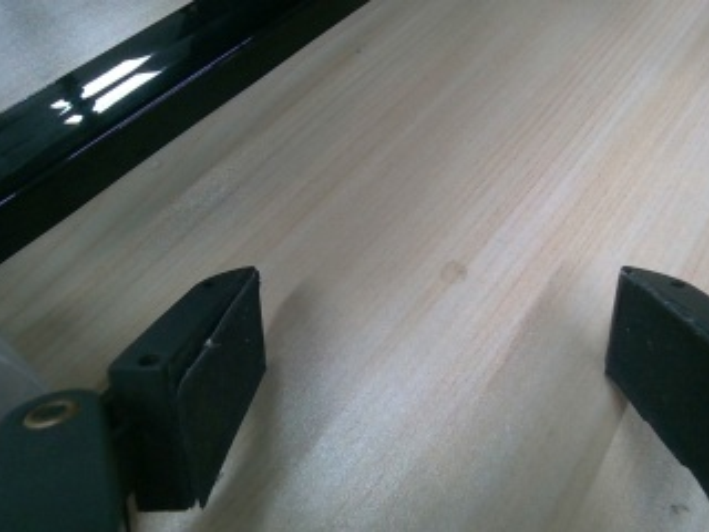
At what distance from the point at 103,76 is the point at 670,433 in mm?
151

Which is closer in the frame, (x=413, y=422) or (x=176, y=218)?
(x=413, y=422)

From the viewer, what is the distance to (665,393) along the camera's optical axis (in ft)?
0.228

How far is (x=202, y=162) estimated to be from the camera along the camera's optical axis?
0.134 m

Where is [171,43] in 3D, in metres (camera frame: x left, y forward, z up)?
(0.051, 0.139, 0.063)

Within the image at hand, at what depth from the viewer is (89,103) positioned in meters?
0.128

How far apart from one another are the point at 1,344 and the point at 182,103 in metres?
0.079

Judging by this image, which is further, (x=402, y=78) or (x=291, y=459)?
(x=402, y=78)

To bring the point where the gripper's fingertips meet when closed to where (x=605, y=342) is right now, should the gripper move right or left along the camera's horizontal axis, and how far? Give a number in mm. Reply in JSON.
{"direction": "right", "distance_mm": 38}

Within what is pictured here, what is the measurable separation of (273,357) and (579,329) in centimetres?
6.8

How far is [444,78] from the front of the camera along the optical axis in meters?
0.145

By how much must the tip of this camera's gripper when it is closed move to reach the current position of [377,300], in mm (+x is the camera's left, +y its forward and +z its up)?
(13, -1, 0)

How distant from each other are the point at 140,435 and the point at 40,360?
0.060 metres

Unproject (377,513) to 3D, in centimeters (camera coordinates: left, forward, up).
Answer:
(-0.4, 9.0, -4.7)

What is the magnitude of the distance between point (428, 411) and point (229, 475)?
41mm

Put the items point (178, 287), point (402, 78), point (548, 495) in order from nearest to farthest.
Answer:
point (548, 495) < point (178, 287) < point (402, 78)

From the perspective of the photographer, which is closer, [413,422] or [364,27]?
[413,422]

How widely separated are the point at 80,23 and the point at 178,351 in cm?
15.1

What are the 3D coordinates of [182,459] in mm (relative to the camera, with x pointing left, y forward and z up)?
(22, 64, -25)

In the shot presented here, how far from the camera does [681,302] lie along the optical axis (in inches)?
2.67

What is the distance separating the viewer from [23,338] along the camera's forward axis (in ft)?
0.367

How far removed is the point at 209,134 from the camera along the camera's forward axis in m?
0.139

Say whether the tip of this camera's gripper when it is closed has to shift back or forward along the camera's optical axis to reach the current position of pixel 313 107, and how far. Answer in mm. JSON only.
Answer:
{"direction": "forward", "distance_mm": 30}

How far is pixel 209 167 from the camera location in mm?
133

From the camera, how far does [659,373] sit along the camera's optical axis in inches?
2.78

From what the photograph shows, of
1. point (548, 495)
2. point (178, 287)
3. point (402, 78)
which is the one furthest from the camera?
point (402, 78)

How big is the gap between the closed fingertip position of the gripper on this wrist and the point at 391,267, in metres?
0.012
